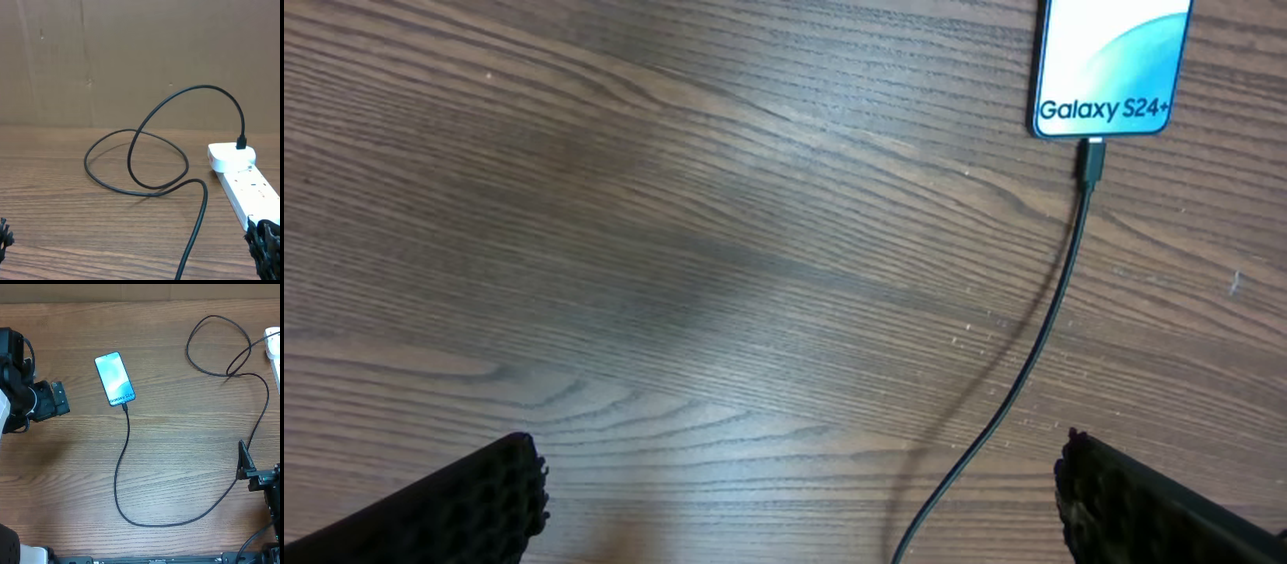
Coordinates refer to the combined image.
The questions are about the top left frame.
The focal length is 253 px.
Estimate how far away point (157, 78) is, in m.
0.577
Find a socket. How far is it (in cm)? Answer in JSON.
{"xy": [250, 186], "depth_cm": 36.8}
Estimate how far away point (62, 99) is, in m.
0.630
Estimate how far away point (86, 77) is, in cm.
59.7
